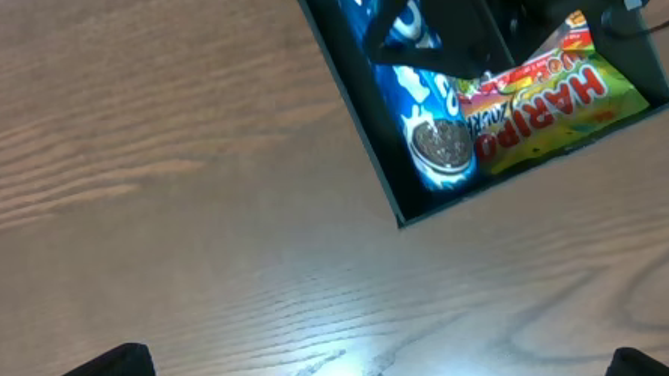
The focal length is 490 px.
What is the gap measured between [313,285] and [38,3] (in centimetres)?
32.4

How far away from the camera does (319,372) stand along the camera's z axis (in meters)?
0.407

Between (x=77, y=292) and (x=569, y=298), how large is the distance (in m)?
0.411

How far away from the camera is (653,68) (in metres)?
0.313

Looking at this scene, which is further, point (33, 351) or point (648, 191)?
point (33, 351)

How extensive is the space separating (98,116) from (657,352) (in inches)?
19.72

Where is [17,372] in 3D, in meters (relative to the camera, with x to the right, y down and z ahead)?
(-0.271, 0.159, 0.437)

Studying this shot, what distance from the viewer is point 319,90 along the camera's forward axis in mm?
399

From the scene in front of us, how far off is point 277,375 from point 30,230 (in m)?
0.241

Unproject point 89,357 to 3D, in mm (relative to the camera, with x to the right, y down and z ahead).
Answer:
(-208, 144, 429)

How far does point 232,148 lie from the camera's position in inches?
16.09

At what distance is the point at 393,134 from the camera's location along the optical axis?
376 millimetres

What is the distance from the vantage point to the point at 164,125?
41.4 centimetres

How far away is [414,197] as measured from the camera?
0.371 m

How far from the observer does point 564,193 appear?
38.0 centimetres

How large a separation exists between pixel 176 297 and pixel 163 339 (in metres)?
0.038

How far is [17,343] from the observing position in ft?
1.429

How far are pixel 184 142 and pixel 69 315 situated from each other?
0.178 metres

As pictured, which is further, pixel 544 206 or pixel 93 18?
pixel 93 18

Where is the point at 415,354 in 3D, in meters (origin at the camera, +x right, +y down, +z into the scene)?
(0.068, 0.138, 0.398)
